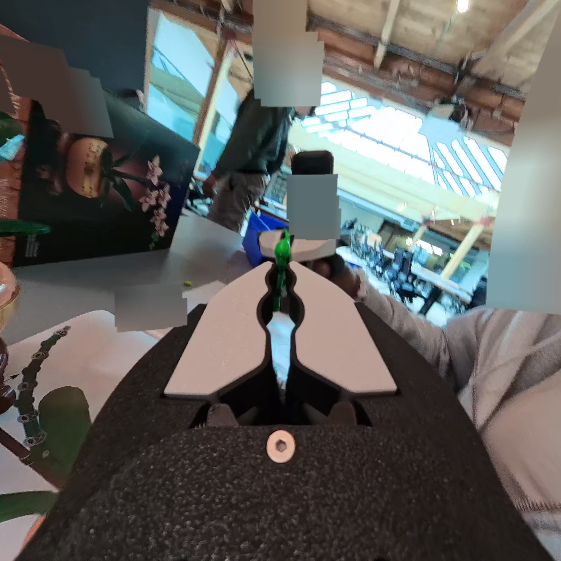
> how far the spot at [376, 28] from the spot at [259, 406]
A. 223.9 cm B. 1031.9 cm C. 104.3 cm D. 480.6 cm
D
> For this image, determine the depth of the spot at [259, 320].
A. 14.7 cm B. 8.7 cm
B
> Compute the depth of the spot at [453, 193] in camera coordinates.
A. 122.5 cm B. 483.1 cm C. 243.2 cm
B
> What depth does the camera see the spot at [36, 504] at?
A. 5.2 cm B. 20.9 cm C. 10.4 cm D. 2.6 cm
C
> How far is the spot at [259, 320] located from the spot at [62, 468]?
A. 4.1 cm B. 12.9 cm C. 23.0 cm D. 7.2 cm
B
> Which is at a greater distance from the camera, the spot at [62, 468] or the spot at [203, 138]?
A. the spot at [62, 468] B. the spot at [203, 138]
B
